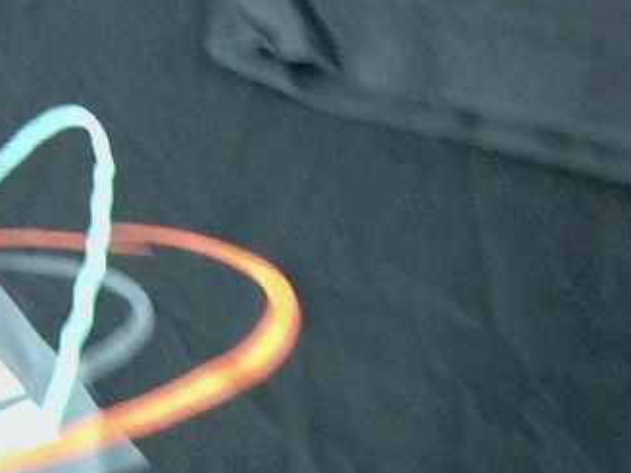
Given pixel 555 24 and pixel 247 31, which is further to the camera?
pixel 247 31

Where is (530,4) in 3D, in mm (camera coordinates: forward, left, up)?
(222, -53, 57)

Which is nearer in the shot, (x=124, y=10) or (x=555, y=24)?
(x=555, y=24)

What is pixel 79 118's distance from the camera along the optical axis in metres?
0.275

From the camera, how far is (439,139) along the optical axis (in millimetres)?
228

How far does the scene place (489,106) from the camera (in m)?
0.221

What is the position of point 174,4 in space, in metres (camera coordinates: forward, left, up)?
(0.275, 0.042, 0.068)

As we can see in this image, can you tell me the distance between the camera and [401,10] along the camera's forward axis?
23.7 cm

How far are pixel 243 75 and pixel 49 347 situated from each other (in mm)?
94

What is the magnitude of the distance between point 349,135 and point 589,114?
0.063m

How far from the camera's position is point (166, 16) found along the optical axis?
0.275m

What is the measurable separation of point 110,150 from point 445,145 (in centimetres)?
10.2

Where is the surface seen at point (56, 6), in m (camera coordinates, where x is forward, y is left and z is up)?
(0.288, 0.079, 0.070)

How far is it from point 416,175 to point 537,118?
3.3 cm

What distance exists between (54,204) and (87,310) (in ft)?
0.123

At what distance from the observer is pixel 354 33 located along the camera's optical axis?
242 mm

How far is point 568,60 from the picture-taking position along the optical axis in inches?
8.47

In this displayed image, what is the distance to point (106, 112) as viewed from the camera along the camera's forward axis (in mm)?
273

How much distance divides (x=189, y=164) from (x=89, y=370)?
0.063 m

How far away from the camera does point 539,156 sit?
21.4cm
